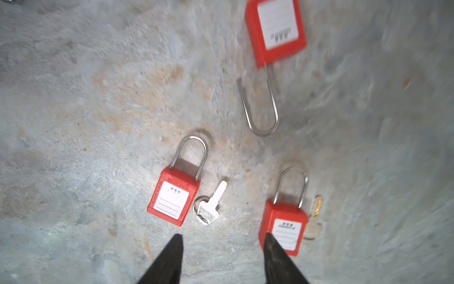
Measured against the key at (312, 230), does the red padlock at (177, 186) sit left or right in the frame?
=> left
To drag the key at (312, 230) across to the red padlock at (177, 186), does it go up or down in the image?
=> up
